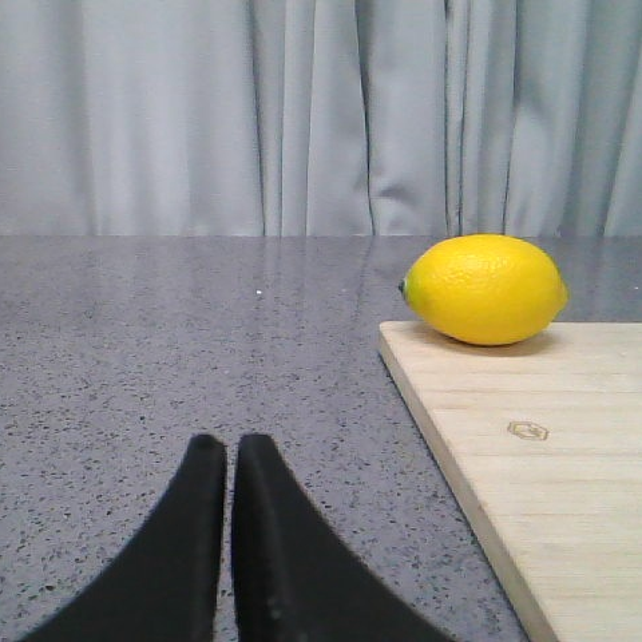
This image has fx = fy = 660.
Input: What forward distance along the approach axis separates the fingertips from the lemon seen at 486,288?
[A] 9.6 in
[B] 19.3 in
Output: A
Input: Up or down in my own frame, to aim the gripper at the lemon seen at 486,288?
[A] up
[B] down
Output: B
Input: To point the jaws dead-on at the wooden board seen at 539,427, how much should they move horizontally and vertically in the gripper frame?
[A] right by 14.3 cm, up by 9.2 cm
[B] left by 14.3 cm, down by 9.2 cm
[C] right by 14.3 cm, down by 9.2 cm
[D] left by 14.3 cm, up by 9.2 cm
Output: C
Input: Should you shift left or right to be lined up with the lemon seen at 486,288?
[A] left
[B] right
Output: B
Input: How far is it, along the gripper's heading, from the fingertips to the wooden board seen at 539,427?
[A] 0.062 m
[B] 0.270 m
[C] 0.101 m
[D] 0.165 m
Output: D
